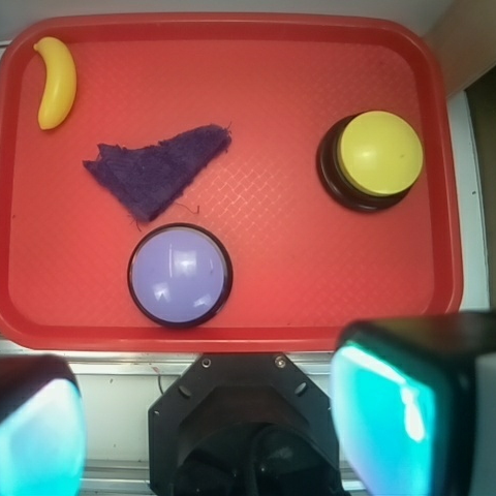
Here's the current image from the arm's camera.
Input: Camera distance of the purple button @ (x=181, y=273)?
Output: 25.4 cm, roughly.
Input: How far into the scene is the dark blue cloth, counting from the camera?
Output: Estimated at 27.9 cm.
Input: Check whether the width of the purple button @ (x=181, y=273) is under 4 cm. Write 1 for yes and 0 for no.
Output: 0
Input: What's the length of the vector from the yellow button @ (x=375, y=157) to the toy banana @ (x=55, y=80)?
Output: My estimate is 27.7 cm.
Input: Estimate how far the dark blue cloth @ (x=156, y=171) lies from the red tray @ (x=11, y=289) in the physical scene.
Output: Around 16.0 cm, point to point.
